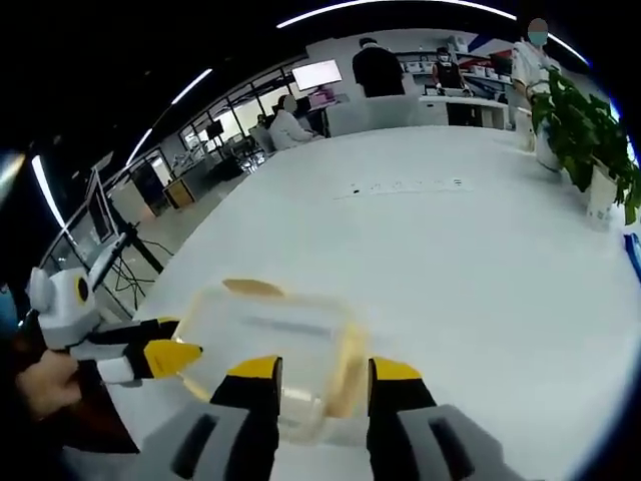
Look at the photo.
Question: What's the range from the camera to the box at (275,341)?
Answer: Maybe 0.216 metres.

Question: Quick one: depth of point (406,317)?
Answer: I'd estimate 0.190 metres.

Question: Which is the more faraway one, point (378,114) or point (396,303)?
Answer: Point (378,114) lies farther out.

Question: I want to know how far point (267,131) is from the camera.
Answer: Looks like 1.882 metres.

